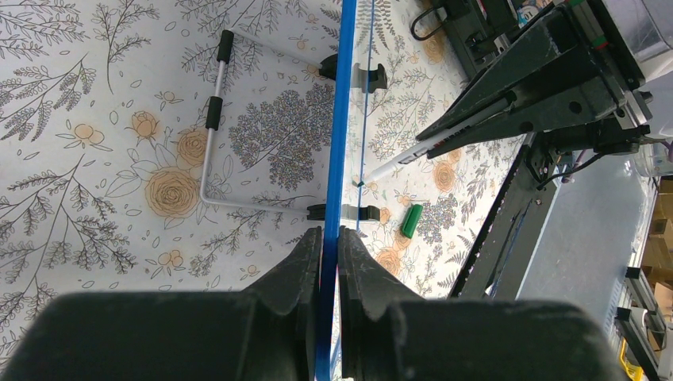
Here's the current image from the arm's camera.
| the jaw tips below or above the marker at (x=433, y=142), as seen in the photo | below |
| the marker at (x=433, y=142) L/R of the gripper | right |
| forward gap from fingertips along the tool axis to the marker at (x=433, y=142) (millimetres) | 115 |
